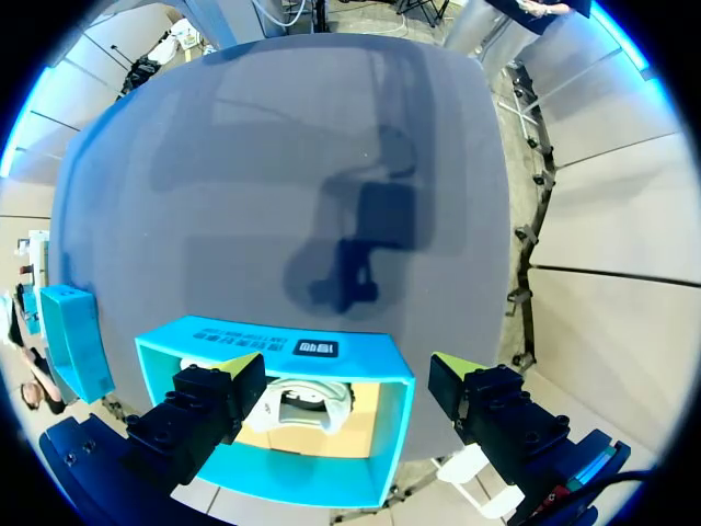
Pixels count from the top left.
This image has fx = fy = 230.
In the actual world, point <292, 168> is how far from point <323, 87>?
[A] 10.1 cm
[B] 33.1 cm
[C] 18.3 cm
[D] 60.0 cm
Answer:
C
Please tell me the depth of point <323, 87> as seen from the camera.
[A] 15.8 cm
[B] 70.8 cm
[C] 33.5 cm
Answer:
C
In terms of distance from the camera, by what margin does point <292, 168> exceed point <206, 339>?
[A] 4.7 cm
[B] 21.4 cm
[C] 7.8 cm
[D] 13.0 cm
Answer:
C
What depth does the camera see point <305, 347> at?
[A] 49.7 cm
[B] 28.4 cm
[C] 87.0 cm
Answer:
B
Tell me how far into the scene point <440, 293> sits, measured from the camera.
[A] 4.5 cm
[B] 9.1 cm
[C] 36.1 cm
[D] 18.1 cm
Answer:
C
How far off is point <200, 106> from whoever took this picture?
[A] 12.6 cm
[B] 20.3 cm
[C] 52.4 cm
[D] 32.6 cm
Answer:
D
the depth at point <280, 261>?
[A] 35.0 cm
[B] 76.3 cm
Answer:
A
